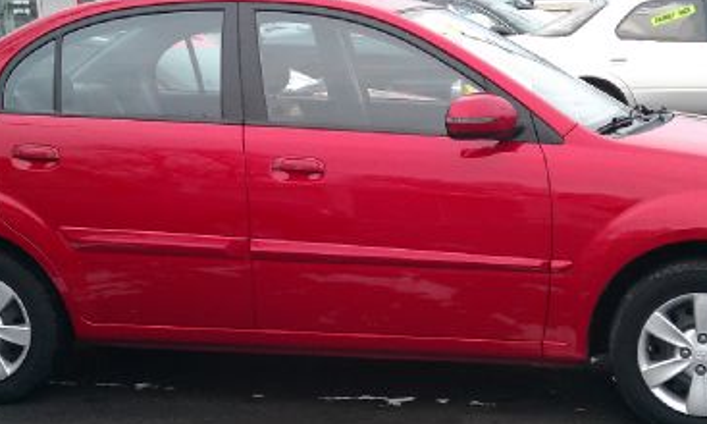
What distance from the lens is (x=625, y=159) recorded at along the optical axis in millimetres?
5117

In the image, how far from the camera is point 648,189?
5.07 m

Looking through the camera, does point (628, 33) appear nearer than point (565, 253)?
No

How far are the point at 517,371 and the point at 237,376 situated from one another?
1.27 meters

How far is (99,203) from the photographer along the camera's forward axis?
5.51 meters

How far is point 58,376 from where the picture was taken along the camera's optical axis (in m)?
6.22

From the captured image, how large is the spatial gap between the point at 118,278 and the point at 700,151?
2.38 metres

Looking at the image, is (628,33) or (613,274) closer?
(613,274)

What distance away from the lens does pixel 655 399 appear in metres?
5.12

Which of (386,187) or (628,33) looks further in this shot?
(628,33)

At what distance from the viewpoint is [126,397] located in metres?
5.89

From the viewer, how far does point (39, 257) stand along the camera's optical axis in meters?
5.61

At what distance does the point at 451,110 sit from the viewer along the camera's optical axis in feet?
16.8

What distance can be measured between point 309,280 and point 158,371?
131 centimetres

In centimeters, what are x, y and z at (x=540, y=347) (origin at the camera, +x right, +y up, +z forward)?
(72, -53, 520)

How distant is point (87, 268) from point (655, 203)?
2.30 m

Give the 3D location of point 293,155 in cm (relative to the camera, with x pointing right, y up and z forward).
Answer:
(-23, 22, 532)

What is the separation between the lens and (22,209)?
18.3ft

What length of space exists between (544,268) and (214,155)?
4.52ft

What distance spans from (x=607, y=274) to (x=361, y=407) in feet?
3.99

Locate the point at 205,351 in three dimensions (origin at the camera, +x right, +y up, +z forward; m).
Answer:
(-0.67, -0.64, 6.12)
